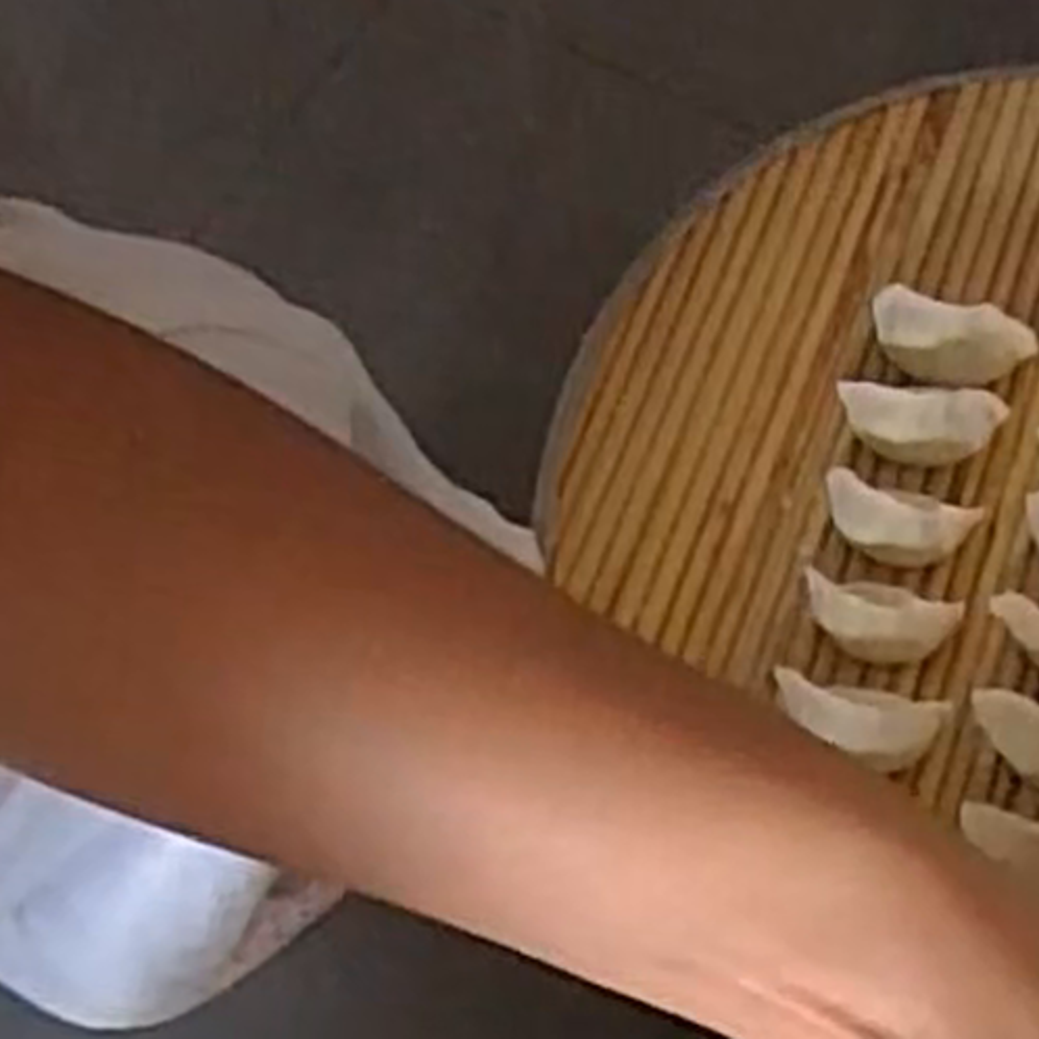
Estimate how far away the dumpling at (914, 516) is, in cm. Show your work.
Edge pixels: (825, 476), (979, 523)
Actual size ≈ 5.7 cm
Size in pixels = √((979 − 825)² + (523 − 476)²) = 161 px
Focal length ≈ 1670 px
Distance from the camera = focal length × actual size ÷ size in pixels = 1670 × 5.7 ÷ 161 = 59.1 cm
